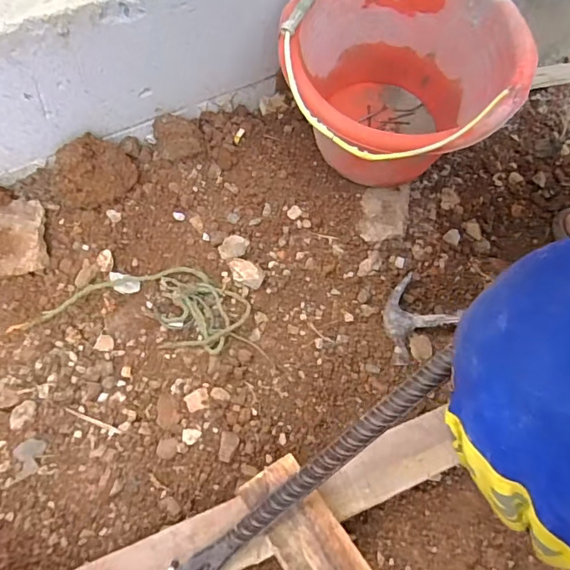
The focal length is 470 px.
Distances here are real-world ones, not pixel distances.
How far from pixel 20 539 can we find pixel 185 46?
22.55 inches

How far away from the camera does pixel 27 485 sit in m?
0.529

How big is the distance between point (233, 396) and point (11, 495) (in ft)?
0.787

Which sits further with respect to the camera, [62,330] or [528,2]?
[528,2]

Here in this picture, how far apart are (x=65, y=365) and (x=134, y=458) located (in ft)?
0.480

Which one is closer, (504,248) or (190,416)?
(190,416)

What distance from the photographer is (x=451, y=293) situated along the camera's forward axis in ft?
2.090

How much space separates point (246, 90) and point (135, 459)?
0.521m

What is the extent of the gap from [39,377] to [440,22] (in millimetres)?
682

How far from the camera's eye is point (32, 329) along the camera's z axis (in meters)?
0.612

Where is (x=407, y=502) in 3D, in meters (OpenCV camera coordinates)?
(0.128, 0.222, 0.509)

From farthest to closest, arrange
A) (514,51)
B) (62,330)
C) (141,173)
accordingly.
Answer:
(141,173), (62,330), (514,51)

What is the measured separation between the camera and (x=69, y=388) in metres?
0.581

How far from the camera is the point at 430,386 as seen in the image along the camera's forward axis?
14.19 inches

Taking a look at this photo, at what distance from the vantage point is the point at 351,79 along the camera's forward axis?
27.42 inches

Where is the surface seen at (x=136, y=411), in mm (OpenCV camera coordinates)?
(-165, 139, 557)

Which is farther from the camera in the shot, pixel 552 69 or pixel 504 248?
pixel 552 69

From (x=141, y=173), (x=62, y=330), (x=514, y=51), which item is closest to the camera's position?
(x=514, y=51)

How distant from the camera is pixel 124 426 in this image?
1.803ft

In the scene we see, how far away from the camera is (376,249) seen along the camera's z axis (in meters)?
0.636

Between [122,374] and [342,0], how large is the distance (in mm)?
541

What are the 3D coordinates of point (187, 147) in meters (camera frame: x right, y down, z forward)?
(-0.137, -0.196, 0.663)

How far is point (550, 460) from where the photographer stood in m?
0.216
